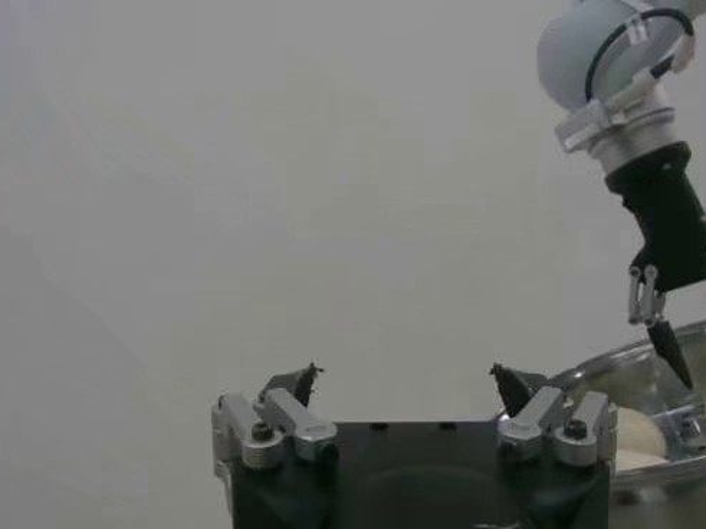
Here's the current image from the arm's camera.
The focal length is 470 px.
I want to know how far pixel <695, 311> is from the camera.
about 73.4 cm
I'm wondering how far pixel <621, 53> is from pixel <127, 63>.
about 64.3 cm
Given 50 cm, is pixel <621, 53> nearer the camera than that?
yes
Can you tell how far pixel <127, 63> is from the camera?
about 69.2 cm
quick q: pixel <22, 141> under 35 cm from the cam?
no
